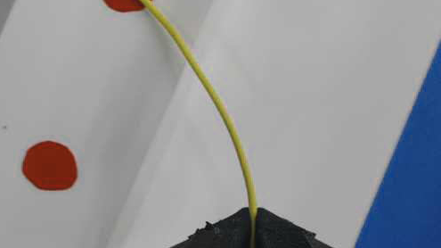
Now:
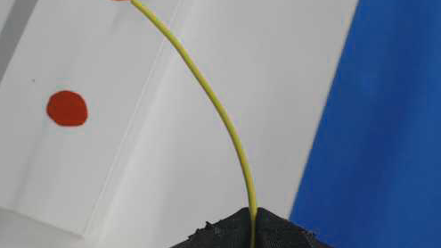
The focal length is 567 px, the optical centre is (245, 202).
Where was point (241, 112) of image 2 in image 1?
[283, 157]
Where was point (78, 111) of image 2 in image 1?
[65, 170]
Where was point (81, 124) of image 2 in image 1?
[68, 187]
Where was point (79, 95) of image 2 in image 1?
[66, 148]
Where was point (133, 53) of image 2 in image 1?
[140, 89]
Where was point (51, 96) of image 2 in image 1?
[28, 149]
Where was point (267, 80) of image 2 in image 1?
[321, 114]
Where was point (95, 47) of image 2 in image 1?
[89, 80]
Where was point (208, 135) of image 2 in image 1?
[237, 185]
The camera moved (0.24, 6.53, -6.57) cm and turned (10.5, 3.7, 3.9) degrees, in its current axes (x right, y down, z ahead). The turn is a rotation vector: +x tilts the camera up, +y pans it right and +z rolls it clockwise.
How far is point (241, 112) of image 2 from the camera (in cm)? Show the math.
Same point in image 1: (283, 157)
Lens distortion: small
Without the rotation = (283, 157) rotated by (-10.5, -3.7, -3.9) degrees = (247, 260)
Parallax in y = 260 − 112 = 148 px
Pixels from centre = 260 − 202 = 58 px
Depth = (focal length × move down − pixels from centre × move ahead) ÷ parallax = (567 × 6.53 − 58 × (-6.57)) ÷ 148 = (3702.51 − (-381.06)) ÷ 148 = 4083.57 ÷ 148 = 27.6 cm
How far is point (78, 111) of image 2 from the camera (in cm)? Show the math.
Same point in image 1: (65, 170)
Lens distortion: small
Without the rotation = (65, 170) rotated by (-10.5, -3.7, -3.9) degrees = (24, 289)
Parallax in y = 289 − 111 = 178 px
Pixels from centre = 289 − 202 = 87 px
Depth = (focal length × move down − pixels from centre × move ahead) ÷ parallax = (567 × 6.53 − 87 × (-6.57)) ÷ 178 = (3702.51 − (-571.59)) ÷ 178 = 4274.1 ÷ 178 = 24.0 cm
